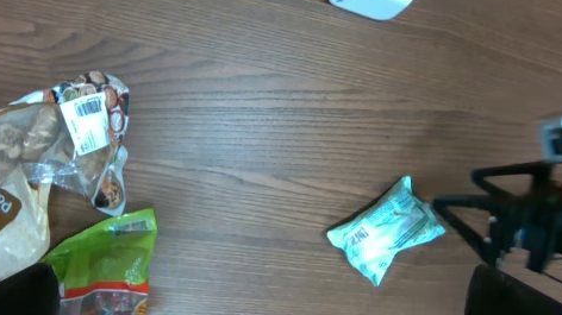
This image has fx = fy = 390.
Prompt: From where the camera is, is the surface at 467,266 the more distant one compared to the surface at 161,96?
Response: Yes

Prompt: Estimate how far from the lens the surface at 413,202 is.
Response: Approximately 48.7 cm.

Prompt: what is distance of the surface at 118,271 to the camera
Response: Its depth is about 37.2 cm.

